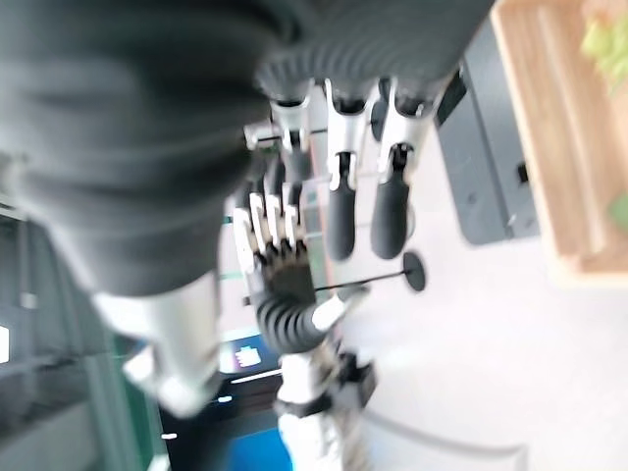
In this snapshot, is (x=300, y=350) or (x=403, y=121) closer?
(x=403, y=121)

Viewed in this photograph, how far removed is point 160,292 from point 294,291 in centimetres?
20.3

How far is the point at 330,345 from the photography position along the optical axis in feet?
1.112

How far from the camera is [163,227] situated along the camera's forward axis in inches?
2.81

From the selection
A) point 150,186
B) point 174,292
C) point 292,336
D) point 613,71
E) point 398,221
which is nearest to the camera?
point 150,186

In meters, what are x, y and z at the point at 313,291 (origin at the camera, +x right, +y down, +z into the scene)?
(0.014, 0.042, 0.310)

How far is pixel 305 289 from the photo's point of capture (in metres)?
0.302

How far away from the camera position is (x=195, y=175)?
64 millimetres

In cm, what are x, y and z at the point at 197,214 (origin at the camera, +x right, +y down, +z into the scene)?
(-2.4, -0.9, 7.4)

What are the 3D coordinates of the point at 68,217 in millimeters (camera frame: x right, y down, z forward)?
(-49, -7, 66)

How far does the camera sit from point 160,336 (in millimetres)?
122

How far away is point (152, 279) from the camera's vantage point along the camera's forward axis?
0.093 meters

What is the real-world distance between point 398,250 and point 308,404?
0.877ft

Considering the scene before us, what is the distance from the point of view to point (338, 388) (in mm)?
355

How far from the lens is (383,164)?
0.443 ft

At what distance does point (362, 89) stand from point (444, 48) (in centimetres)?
3.8

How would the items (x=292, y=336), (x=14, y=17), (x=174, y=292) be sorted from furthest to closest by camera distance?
1. (x=292, y=336)
2. (x=174, y=292)
3. (x=14, y=17)

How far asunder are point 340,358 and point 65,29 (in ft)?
1.255

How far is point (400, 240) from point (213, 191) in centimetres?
9.6

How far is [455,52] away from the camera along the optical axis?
0.077 metres

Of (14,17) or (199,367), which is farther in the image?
(199,367)

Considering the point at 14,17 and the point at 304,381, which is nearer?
the point at 14,17
